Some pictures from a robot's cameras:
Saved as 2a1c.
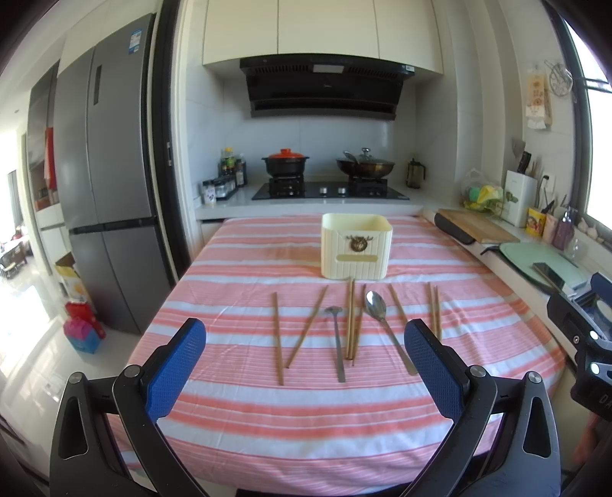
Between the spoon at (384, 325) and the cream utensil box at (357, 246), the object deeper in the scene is the cream utensil box.
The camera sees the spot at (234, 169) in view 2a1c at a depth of 52 in.
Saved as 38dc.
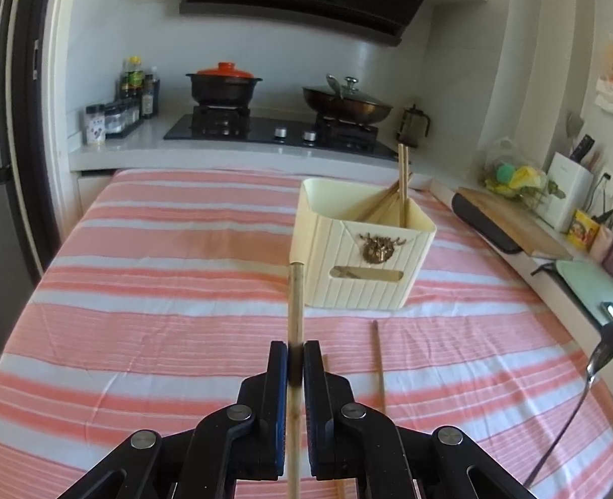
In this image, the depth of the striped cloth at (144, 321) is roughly 12 in.
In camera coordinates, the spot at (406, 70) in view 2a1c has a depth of 34 in.
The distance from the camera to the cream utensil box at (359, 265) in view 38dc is 14 in.
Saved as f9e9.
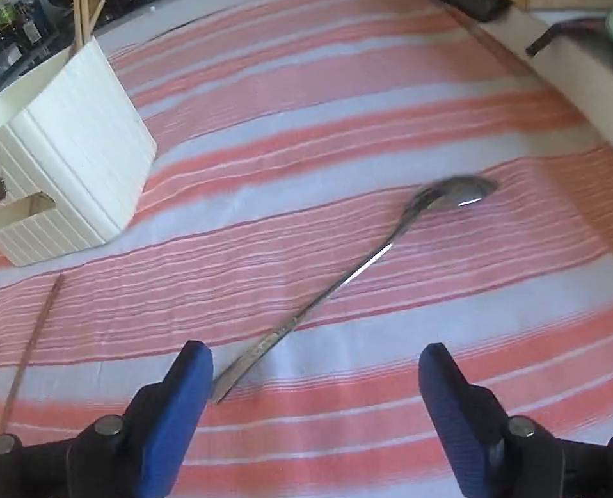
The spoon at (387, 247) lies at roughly 8 in from the camera.
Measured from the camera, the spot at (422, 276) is 8 in away.
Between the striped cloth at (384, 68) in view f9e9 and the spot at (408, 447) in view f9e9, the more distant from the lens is the striped cloth at (384, 68) in view f9e9.
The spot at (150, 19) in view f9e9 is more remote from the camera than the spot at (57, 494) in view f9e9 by 20 in.
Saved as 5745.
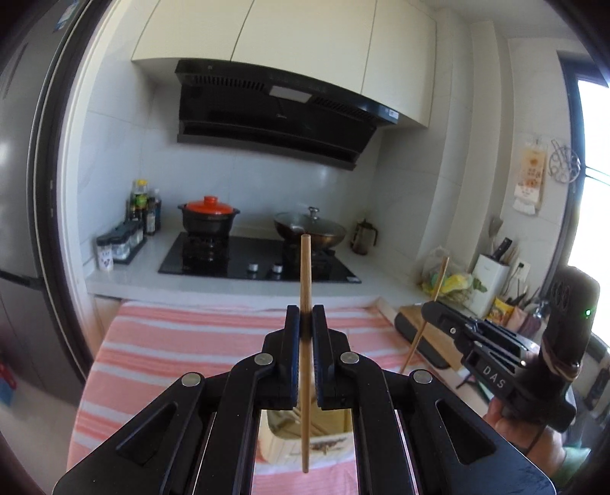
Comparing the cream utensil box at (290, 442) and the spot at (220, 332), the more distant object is the spot at (220, 332).
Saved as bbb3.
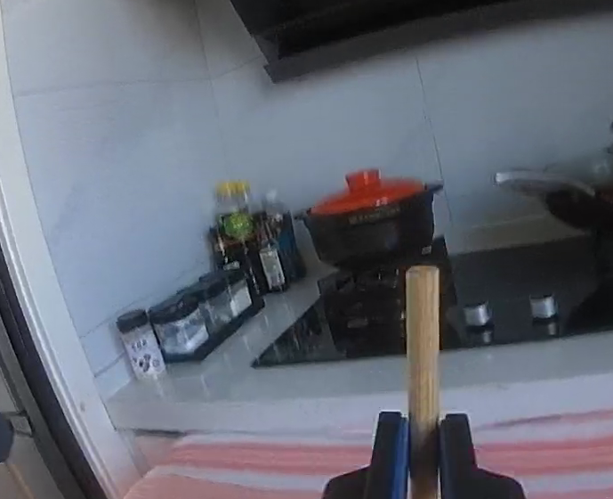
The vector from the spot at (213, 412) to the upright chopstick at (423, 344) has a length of 25 in.
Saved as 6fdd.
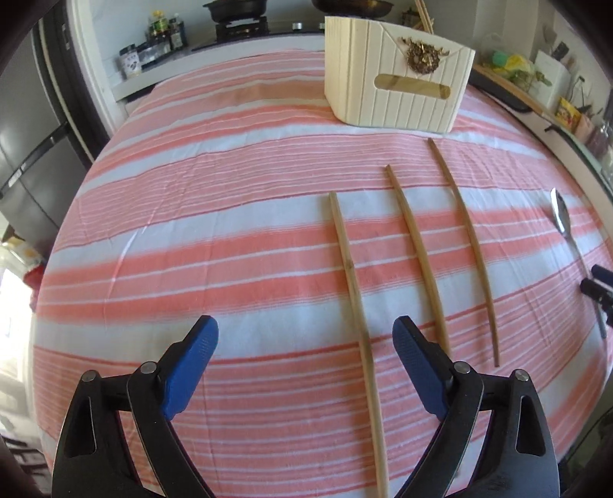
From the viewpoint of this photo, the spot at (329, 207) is 7 in away.
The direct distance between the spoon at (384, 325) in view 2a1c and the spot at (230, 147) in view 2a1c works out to 55 in.
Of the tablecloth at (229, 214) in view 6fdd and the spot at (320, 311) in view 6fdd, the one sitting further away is the tablecloth at (229, 214) in view 6fdd.
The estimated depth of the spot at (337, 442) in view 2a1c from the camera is 8 in.
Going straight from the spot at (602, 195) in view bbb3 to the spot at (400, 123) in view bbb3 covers 22 in.
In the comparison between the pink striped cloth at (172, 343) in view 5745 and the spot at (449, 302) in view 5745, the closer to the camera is the pink striped cloth at (172, 343) in view 5745.
